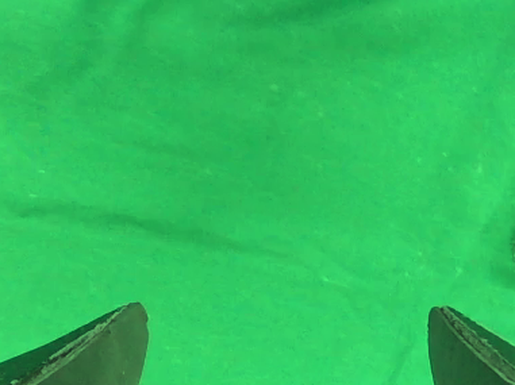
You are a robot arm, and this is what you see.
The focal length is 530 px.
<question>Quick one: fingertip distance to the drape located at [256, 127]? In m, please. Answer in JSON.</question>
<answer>{"estimate_m": 0.128}</answer>
